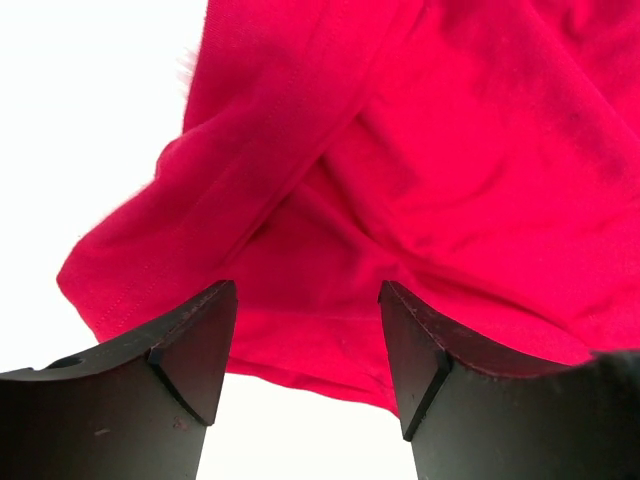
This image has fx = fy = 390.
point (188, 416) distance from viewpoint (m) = 0.115
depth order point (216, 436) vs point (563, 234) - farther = point (216, 436)
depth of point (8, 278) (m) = 0.169
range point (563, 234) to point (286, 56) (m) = 0.156
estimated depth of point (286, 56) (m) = 0.134
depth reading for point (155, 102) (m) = 0.148
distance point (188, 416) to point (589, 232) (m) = 0.199
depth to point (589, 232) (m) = 0.194
